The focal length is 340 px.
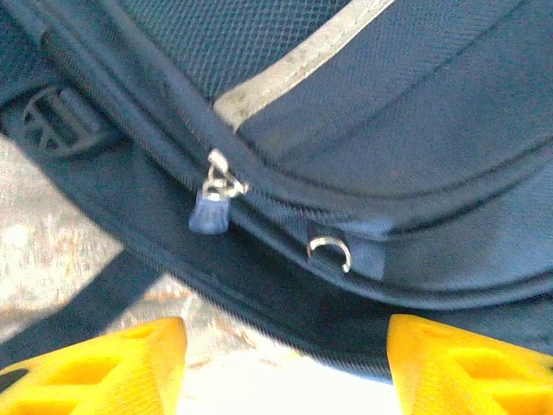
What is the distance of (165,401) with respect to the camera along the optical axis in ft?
0.261

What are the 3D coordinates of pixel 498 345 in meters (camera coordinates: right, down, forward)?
(0.045, 0.029, 0.070)

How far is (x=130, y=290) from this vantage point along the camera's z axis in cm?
17.3

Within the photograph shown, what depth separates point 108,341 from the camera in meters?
0.075

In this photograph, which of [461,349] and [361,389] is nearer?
[461,349]

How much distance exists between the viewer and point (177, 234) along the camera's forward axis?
0.128m

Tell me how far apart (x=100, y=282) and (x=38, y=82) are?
0.317 ft

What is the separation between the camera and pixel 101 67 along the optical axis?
4.89 inches

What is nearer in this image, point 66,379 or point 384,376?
point 66,379

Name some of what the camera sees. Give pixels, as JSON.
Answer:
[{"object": "metal ring", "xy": [329, 251]}]

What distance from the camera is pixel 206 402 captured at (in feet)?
0.552

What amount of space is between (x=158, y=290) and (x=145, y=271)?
1.2 centimetres

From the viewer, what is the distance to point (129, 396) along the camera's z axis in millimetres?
62

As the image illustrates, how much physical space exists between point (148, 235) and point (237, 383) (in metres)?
0.095

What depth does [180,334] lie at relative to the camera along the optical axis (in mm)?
90

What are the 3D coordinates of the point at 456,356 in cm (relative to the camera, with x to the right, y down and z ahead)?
(3.6, 3.0, 6.8)

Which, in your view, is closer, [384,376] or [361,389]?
[384,376]
